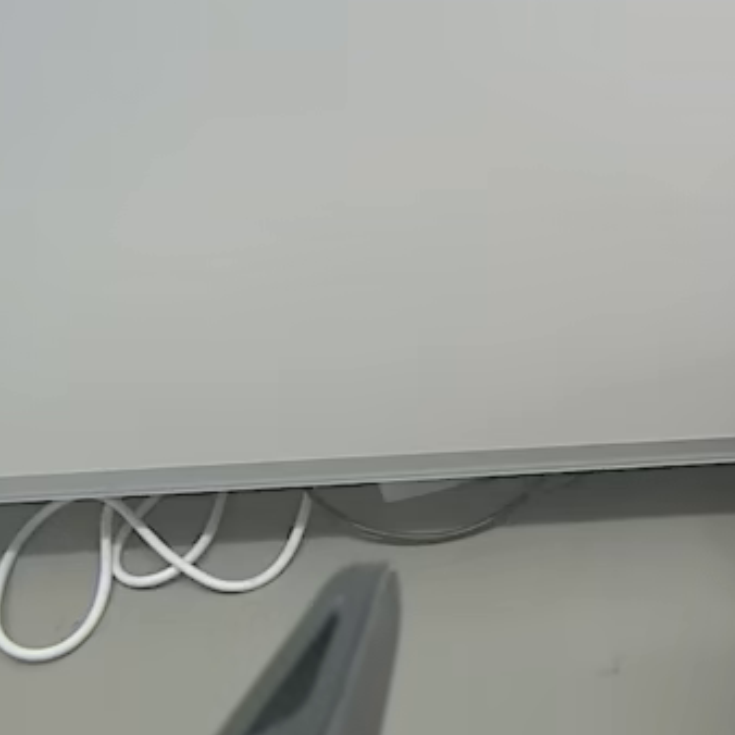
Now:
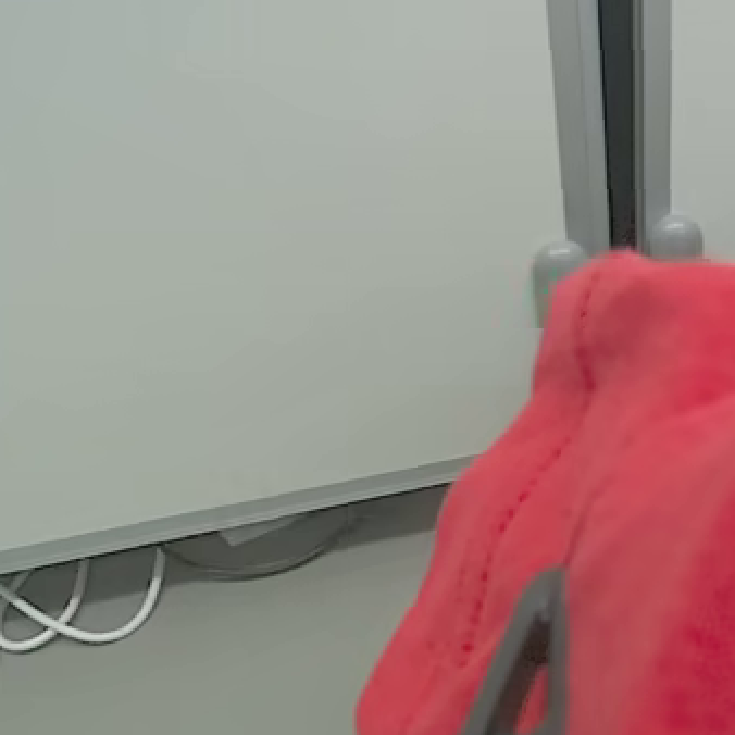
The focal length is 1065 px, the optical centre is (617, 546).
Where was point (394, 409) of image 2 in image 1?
[604, 375]
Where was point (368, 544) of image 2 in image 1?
[538, 527]
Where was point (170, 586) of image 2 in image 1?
[313, 538]
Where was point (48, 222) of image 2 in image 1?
[247, 87]
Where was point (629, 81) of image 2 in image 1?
out of view
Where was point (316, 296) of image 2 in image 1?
[541, 224]
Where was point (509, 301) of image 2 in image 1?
out of view
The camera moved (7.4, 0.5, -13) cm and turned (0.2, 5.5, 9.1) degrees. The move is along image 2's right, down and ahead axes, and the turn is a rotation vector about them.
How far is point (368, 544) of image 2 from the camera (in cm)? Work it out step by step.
In image 1: (538, 527)
Lens distortion: small
Without the rotation = (538, 527) rotated by (-0.2, -5.5, -9.1) degrees = (433, 552)
Disparity in x = 433 - 368 = 65 px
Pixels from centre = 433 - 617 = -184 px
Depth = (focal length * move right - pixels from centre * move ahead) / disparity = (1065 * 7.4 - (-184) * (-13)) / 65 = (7881 - 2392) / 65 = 5489 / 65 = 84.4 cm
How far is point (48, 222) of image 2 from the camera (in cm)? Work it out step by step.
In image 1: (247, 87)
Lens distortion: small
Without the rotation = (247, 87) rotated by (-0.2, -5.5, -9.1) degrees = (57, 147)
Disparity in y = 147 - 222 = -75 px
Pixels from centre = 147 - 546 = -399 px
Depth = (focal length * move down - pixels from centre * move ahead) / disparity = (1065 * 0.5 - (-399) * (-13)) / (-75) = (532.5 - 5187) / (-75) = -4654.5 / (-75) = 62.1 cm
